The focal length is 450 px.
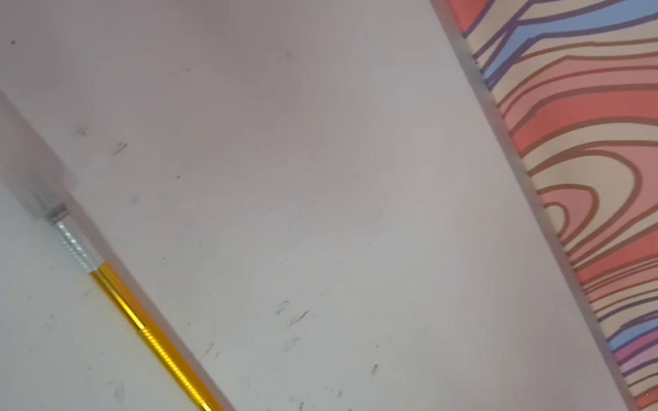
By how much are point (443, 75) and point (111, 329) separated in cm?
22.1

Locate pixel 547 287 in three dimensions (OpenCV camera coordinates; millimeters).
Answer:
(159, 59, 356)

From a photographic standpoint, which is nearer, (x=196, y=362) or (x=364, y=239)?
(x=196, y=362)

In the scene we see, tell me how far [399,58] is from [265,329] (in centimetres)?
15.3

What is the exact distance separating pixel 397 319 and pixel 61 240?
175 mm

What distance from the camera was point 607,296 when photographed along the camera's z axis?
1.387 feet

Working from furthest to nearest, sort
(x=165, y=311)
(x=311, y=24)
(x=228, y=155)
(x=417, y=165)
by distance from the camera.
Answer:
(x=417, y=165), (x=311, y=24), (x=228, y=155), (x=165, y=311)

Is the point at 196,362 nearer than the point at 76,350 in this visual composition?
No

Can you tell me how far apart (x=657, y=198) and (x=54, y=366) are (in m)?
0.369

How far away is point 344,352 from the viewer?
0.745 feet

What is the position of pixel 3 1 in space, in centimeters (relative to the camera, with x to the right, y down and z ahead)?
(-10.5, -6.1, 13.7)

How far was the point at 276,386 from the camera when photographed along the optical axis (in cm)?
20.0

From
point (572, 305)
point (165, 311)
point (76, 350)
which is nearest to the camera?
point (76, 350)

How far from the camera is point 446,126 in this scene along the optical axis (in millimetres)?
281

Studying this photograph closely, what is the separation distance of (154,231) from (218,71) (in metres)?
0.067

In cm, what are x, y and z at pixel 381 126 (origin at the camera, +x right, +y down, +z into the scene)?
(2.5, -3.8, 24.7)

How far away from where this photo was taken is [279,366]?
7.92 inches

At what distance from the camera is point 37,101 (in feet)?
0.465

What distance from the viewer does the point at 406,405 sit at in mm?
257

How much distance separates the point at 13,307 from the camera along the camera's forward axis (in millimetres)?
134

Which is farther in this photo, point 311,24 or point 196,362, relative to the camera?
point 311,24

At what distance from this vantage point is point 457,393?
286 millimetres

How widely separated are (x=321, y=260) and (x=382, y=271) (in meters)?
0.042
